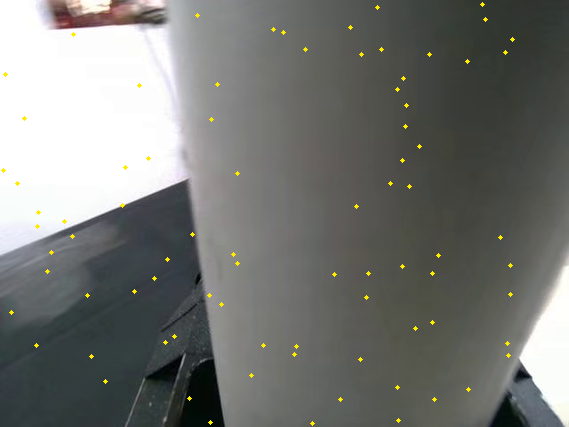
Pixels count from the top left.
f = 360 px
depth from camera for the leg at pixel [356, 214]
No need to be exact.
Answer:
Approx. 42 mm
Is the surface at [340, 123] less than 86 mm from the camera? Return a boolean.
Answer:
True
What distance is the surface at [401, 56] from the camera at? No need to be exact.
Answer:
Approx. 35 mm
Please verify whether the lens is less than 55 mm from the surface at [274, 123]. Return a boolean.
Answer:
True
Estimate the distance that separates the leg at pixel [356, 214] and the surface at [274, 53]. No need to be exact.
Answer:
Approx. 20 mm
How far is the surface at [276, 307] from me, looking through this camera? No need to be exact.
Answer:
Approx. 51 mm
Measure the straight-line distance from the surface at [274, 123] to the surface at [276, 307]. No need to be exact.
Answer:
Approx. 26 mm
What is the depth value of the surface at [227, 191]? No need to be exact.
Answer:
Approx. 48 mm
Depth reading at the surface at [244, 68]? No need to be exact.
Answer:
Approx. 40 mm
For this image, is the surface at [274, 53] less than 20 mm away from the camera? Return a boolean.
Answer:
False
